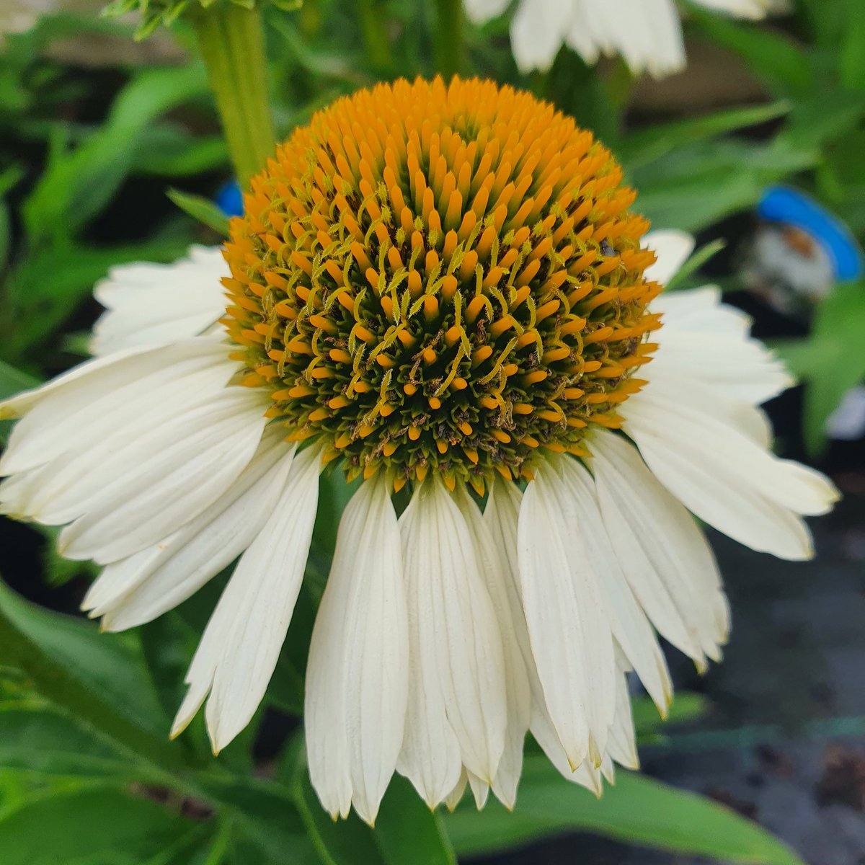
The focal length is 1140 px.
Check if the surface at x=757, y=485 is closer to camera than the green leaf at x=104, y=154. yes
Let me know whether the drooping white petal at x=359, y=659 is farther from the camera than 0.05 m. yes
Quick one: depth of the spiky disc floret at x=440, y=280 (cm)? approx. 9.9 cm
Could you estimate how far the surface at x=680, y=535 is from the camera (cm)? approx. 10.5 cm
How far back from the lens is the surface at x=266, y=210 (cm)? approx. 10.4 cm
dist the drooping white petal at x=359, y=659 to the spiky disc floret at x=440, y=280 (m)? approx. 0.033 m
